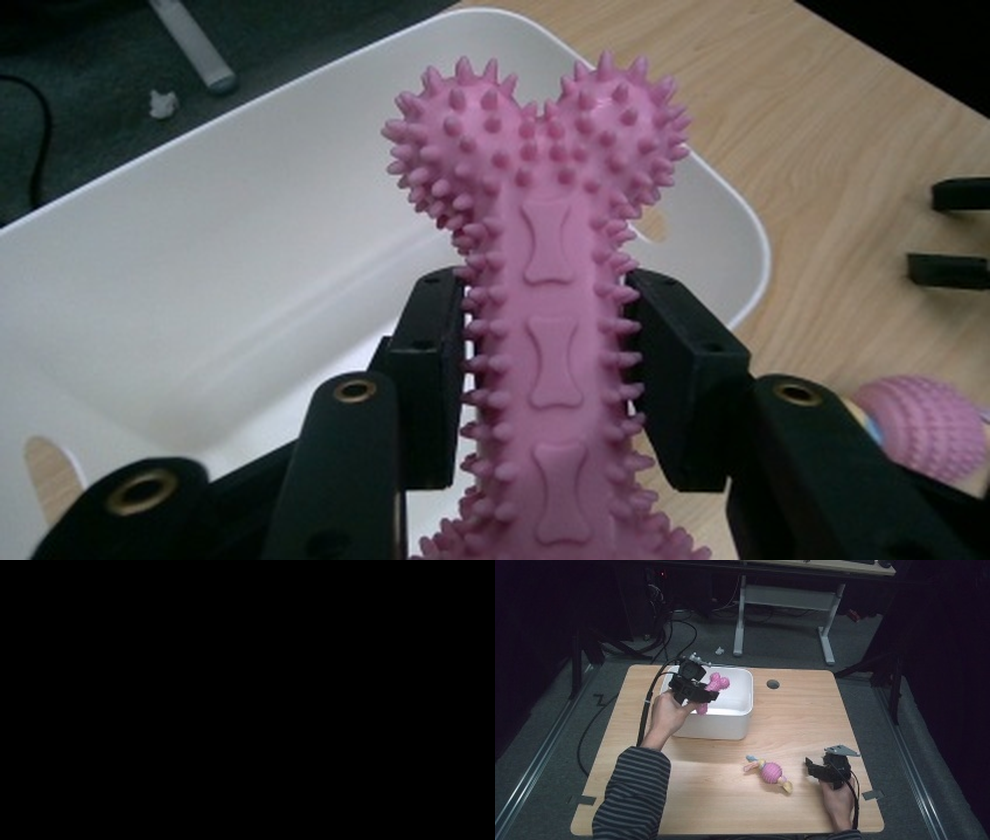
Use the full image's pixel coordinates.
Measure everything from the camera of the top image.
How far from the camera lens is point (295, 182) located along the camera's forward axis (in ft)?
0.792

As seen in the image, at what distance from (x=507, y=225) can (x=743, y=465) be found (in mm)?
50

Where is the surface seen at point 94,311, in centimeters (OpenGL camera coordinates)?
(-17.0, -1.3, -21.3)

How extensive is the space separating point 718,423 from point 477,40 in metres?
0.216

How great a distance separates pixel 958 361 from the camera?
1.040ft

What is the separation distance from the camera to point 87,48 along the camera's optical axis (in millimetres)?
1329

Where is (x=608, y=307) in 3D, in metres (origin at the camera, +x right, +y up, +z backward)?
(0.019, -0.004, -0.084)

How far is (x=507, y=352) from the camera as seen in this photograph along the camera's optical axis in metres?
0.078

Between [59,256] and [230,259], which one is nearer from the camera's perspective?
[59,256]

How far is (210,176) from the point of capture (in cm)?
21.0

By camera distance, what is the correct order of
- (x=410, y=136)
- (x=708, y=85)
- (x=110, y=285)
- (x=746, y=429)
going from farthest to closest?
1. (x=708, y=85)
2. (x=110, y=285)
3. (x=410, y=136)
4. (x=746, y=429)

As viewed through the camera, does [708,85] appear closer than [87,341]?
No

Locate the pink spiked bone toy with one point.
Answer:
(549, 316)

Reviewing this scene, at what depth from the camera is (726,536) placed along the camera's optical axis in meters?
0.271

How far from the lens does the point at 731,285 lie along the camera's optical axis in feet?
0.641

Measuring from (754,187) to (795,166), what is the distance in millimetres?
40

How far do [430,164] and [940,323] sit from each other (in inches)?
15.20

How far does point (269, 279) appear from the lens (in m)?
0.276
